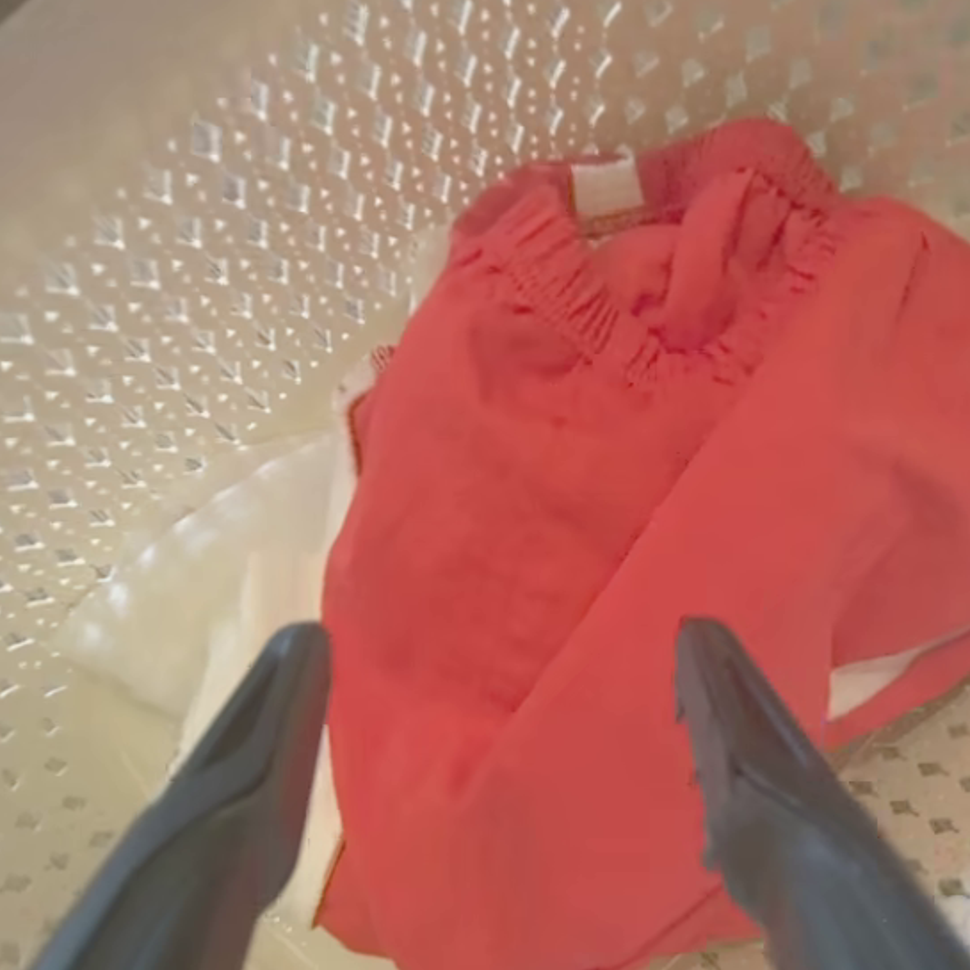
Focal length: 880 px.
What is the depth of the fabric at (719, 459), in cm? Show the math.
Actual size ≈ 18.0 cm
Edges: (344, 845), (944, 230)
Size in pixels = √((944 − 344)² + (845 − 230)²) = 859 px
Depth = focal length × actual size / size in pixels = 880 × 18.0 / 859 = 18.4 cm
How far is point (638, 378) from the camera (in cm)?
17.7
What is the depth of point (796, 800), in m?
0.08
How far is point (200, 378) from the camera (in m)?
0.20
